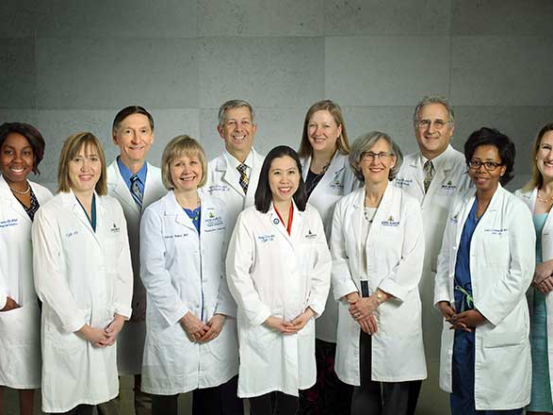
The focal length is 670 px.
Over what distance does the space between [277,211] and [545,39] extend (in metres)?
3.53

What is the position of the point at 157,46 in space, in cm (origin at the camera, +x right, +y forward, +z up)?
(-97, 548, 131)

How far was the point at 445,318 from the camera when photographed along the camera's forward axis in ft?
10.9

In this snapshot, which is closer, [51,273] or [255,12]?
[51,273]

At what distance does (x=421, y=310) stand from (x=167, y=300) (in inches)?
55.5

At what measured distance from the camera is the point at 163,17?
17.9 ft

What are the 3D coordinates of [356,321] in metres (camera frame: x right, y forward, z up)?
(0.39, 3.30, -0.56)

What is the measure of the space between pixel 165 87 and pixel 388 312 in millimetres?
3063

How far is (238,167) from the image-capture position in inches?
149

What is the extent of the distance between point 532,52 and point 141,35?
10.7 feet

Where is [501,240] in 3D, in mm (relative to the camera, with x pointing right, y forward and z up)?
(1057, 3143, -153)

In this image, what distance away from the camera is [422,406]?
13.7 ft

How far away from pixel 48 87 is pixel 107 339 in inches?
121

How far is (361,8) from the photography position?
5504 mm

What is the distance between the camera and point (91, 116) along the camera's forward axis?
5.55 metres

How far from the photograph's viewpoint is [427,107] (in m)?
3.65

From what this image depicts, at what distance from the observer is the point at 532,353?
340cm

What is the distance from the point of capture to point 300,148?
393cm

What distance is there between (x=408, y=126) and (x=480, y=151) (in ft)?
8.18

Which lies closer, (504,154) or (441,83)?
(504,154)
